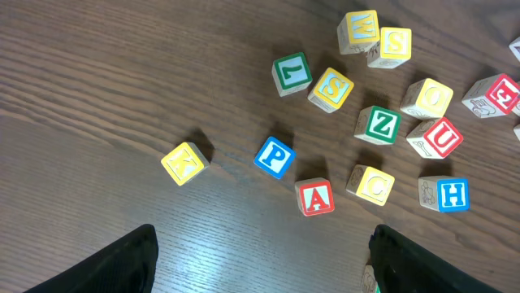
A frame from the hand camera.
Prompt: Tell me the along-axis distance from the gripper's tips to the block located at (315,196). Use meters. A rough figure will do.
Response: 0.13

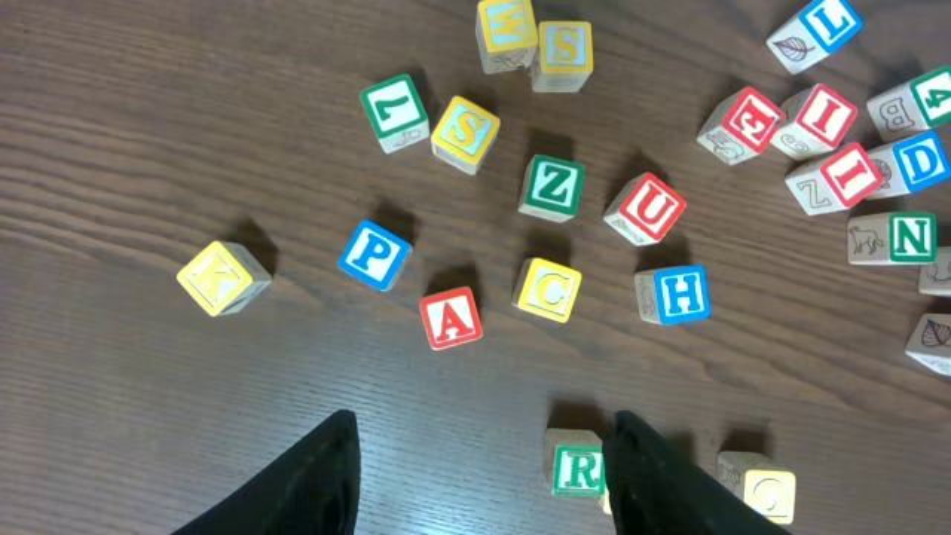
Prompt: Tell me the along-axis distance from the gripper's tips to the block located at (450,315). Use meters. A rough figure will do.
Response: 0.16

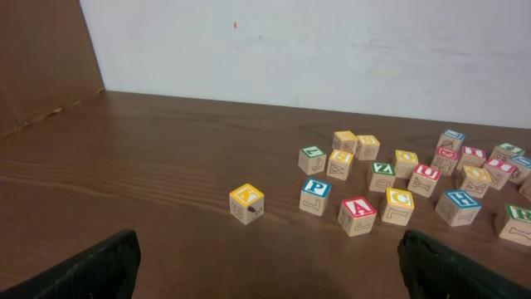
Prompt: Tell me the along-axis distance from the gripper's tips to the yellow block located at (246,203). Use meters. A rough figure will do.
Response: 0.17

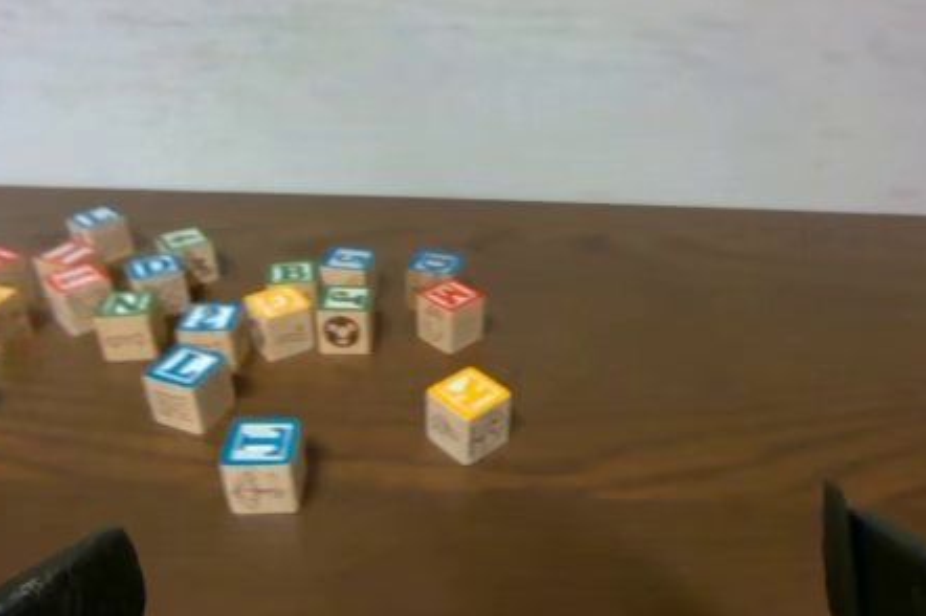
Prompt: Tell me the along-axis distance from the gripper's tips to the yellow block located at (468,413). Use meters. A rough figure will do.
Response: 0.20

